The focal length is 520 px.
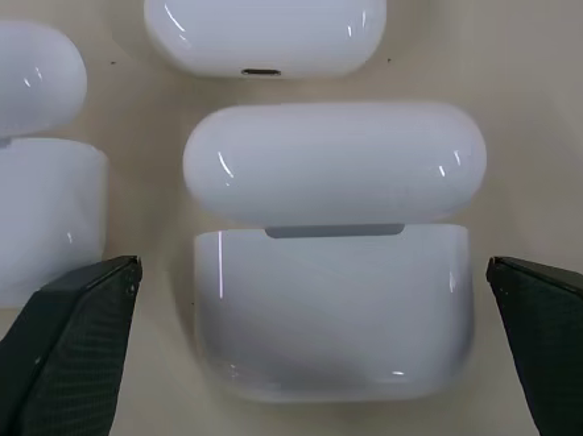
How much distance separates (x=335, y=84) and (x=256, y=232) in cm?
4.6

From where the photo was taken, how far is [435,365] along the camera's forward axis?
87 mm

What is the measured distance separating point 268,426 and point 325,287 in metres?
0.035

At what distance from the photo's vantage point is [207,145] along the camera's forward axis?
7.9 centimetres

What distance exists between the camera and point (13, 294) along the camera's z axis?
0.290ft

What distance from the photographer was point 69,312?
0.068 m

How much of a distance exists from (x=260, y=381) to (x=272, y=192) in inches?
1.29

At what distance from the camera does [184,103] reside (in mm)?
116

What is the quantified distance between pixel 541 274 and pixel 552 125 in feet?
0.166

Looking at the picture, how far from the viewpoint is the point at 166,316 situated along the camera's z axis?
0.351 feet

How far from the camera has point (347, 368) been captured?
0.285 feet

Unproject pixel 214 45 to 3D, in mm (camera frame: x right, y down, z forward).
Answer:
(-16, -36, 108)

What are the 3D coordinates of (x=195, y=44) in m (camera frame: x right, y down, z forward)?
(-0.020, -0.036, 0.107)

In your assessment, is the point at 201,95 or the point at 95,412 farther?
the point at 201,95

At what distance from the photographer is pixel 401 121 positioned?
0.258 ft

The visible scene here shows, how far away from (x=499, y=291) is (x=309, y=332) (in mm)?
35

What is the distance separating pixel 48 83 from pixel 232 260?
4.3cm

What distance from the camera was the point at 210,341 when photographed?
8.9 cm

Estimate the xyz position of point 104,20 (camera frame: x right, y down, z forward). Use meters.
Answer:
(-0.044, -0.047, 0.122)
